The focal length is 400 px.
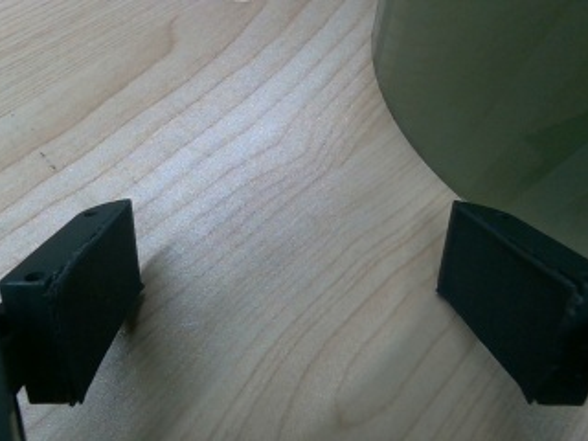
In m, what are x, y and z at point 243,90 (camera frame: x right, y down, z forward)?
(-0.017, -0.043, 0.131)

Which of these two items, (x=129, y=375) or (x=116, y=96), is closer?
(x=129, y=375)

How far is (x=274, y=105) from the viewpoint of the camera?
0.13 m

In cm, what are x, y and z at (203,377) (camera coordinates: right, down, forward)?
(-2.1, 3.7, 9.2)

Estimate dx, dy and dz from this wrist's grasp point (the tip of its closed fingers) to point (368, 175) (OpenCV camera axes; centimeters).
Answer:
(2.2, -1.5, 0.8)

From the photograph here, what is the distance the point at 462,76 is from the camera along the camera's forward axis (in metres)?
0.09

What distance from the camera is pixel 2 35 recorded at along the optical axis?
0.442 feet

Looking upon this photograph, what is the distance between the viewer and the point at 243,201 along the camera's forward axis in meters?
0.11

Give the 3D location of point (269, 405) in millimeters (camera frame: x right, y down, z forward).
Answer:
(-6, 42, 91)

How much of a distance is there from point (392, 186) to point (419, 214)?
0.01 m

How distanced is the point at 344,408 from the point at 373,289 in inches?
1.17

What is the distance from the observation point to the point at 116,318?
78 millimetres

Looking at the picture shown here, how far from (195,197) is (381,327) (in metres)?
0.06

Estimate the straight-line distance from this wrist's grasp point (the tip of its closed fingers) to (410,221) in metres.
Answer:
0.03

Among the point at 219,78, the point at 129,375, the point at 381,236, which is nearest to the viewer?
the point at 129,375

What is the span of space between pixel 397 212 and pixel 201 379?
69mm

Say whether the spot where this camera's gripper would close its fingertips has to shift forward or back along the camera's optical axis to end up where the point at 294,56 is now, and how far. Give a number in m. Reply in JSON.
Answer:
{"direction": "forward", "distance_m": 0.027}

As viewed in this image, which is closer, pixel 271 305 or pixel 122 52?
pixel 271 305

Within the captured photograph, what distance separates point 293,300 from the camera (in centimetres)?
10.2

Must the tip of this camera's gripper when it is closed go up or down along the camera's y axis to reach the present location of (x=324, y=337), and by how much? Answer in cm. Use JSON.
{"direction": "down", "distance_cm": 2.7}

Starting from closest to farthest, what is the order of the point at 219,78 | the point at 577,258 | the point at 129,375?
the point at 577,258 < the point at 129,375 < the point at 219,78

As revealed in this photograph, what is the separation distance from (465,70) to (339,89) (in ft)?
0.18

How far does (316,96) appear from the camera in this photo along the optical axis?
5.19 inches

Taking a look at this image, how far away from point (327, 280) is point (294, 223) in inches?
0.72

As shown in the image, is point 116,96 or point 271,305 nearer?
point 271,305

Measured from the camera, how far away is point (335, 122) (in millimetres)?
128

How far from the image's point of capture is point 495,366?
0.326 feet
